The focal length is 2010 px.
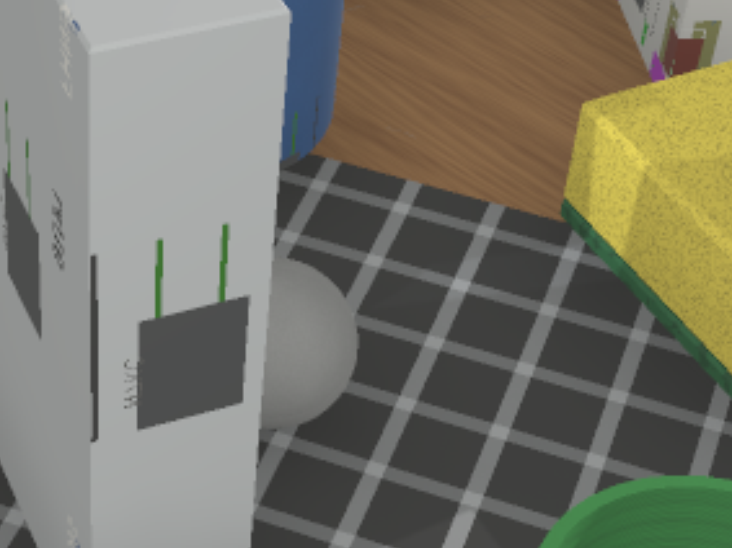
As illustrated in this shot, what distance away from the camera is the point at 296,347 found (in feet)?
1.58

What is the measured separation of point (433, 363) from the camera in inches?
20.94

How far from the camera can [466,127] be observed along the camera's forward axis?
611mm

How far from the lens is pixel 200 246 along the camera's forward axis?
375 mm

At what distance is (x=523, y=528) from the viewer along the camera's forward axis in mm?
491
